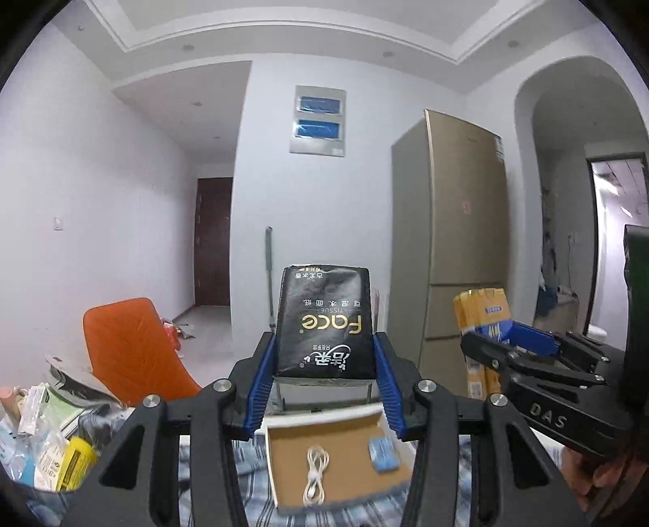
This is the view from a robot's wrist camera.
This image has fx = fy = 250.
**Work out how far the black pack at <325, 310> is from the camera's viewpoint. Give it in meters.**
0.119 m

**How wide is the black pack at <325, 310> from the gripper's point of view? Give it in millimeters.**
44 mm

